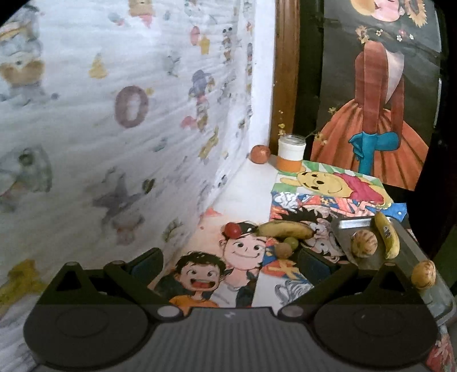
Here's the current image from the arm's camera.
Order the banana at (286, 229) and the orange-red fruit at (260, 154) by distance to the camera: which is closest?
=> the banana
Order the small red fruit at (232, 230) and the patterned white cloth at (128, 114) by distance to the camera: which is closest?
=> the patterned white cloth
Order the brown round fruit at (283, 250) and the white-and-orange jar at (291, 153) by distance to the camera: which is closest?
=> the brown round fruit
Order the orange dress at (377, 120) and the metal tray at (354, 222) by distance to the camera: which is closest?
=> the metal tray
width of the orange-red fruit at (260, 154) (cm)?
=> 6.5 centimetres
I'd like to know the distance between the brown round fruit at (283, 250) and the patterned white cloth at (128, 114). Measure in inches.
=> 11.3 inches
